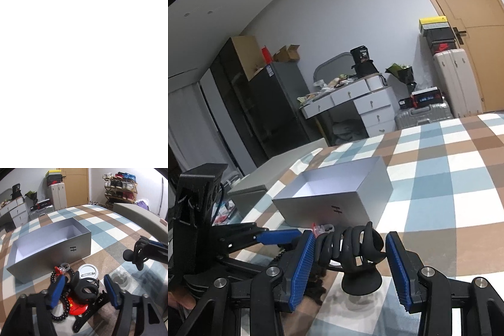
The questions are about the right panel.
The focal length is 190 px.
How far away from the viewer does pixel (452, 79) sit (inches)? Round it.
around 47 in
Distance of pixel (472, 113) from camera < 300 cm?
yes
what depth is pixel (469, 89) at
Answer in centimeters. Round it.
around 116 cm
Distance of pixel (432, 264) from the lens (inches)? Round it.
around 6 in
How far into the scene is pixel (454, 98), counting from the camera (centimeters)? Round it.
around 126 cm
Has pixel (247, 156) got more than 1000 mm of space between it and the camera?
yes
